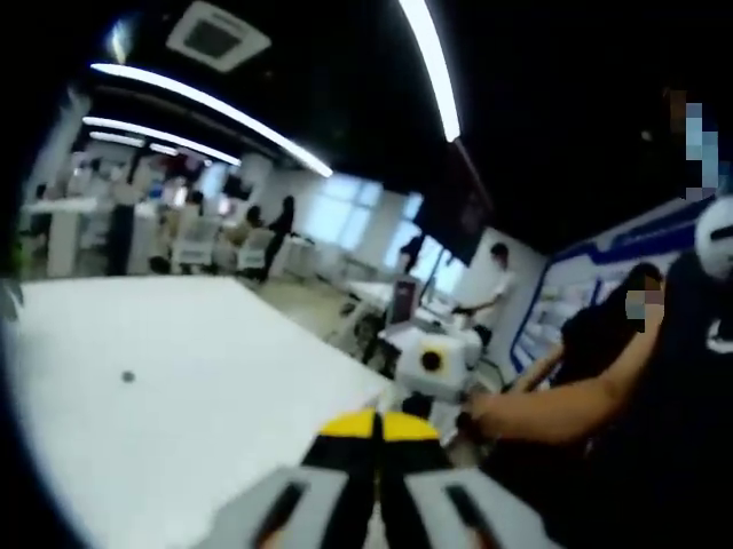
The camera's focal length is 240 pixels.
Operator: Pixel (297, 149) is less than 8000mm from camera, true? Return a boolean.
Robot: true
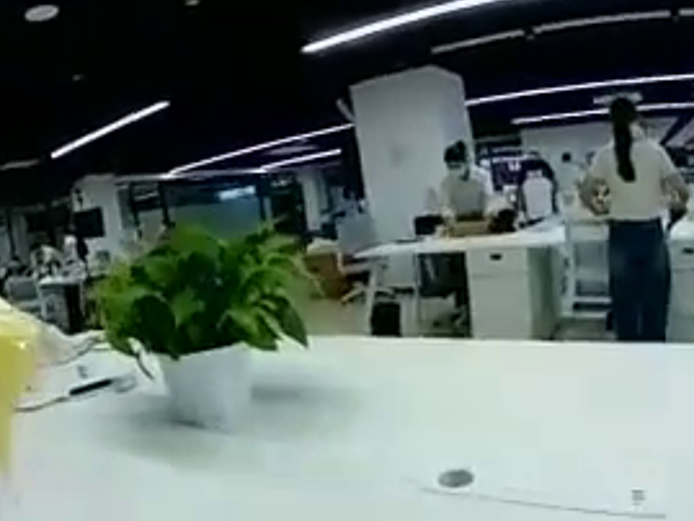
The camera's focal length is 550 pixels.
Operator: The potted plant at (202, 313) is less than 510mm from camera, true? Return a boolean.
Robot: false
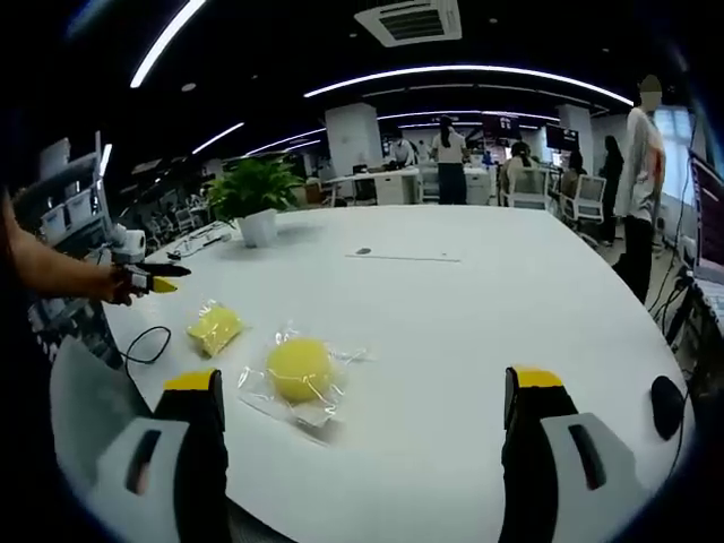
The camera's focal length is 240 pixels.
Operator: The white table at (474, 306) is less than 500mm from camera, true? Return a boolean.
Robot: true
